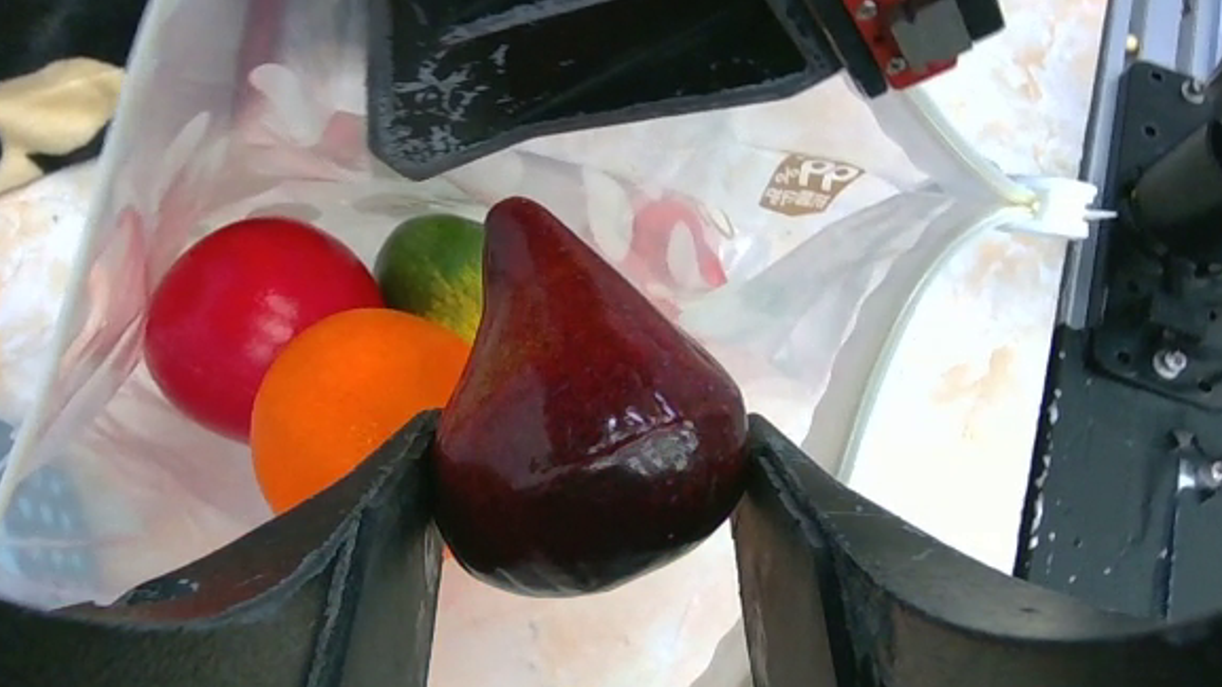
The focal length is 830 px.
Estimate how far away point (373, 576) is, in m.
0.10
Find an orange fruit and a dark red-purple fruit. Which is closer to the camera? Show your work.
Orange fruit: pixel (354, 377), depth ≈ 21.3 cm
Dark red-purple fruit: pixel (588, 455), depth ≈ 10.6 cm
Depths: 10.6 < 21.3
Answer: dark red-purple fruit
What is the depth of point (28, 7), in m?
0.32
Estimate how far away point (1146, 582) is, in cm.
35.9
